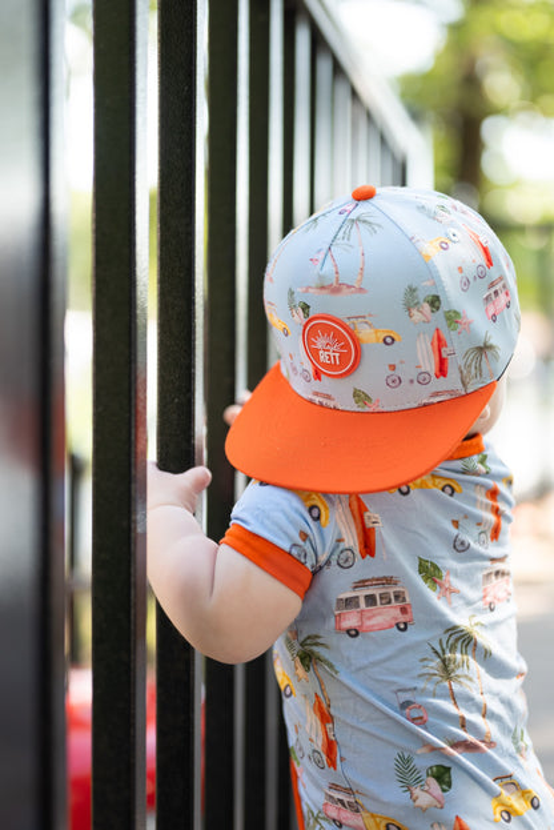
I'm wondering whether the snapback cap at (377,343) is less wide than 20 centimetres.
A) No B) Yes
B) Yes
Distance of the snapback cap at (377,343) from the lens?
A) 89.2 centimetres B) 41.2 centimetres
A) 89.2 centimetres
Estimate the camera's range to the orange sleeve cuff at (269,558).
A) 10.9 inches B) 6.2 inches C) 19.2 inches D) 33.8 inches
D) 33.8 inches
